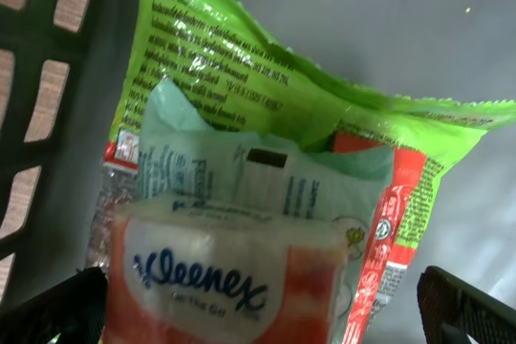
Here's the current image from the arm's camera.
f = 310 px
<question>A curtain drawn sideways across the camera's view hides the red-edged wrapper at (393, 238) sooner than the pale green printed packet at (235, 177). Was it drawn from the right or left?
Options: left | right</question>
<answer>right</answer>
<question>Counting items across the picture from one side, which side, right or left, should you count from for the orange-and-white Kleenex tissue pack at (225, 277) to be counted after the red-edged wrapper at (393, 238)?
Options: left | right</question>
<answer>right</answer>
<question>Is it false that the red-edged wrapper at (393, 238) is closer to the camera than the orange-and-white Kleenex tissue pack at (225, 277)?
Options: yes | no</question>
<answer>yes</answer>
